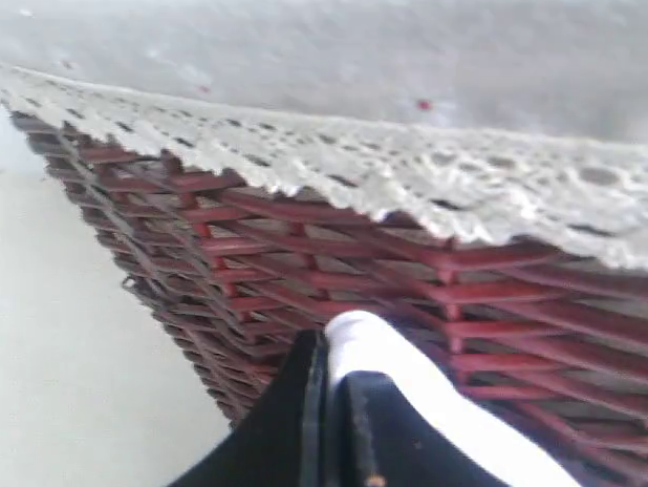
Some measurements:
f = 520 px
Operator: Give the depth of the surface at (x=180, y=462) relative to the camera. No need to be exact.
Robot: 0.43m
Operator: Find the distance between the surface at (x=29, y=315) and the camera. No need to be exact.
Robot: 0.60m
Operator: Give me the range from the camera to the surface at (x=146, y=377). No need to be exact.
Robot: 0.50m
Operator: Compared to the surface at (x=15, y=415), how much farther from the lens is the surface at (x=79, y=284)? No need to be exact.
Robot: 0.12m
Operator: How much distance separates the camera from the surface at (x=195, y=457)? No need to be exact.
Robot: 0.43m
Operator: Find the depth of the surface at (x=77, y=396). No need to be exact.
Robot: 0.50m
